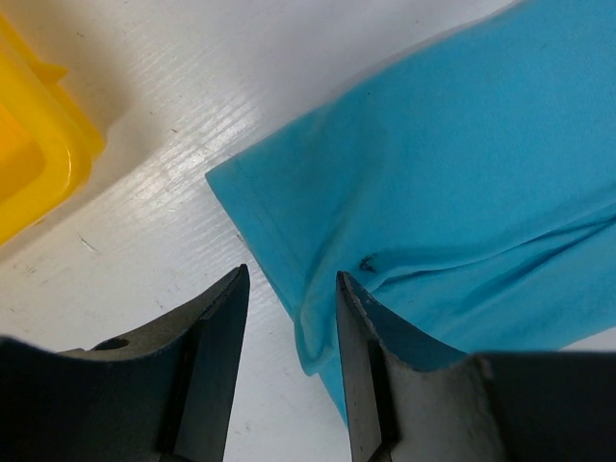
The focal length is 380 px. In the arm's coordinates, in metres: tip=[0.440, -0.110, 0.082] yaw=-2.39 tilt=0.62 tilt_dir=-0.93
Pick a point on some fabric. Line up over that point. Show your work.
Fabric: pixel (454, 183)
Going straight down, the gripper lands at: (288, 234)
Offset right in the image ≈ 0.092 m
Offset up in the image ≈ 0.029 m
Image right, in the arm's axes = (cos(yaw), sin(yaw)) = (cos(-2.39), sin(-2.39)) = (-0.731, -0.683)
Image up, in the arm's axes = (-sin(yaw), cos(yaw)) = (0.683, -0.731)
Move = offset right × image right + offset up × image up = 0.092 × (-0.731, -0.683) + 0.029 × (0.683, -0.731) = (-0.047, -0.084) m
Target = tip + move = (0.440, -0.110) + (-0.047, -0.084) = (0.393, -0.194) m
Length of the move = √((-0.047)² + (-0.084)²) = 0.096 m
Lined up before moving (within 0.02 m)? 0.096 ≥ 0.02, so no
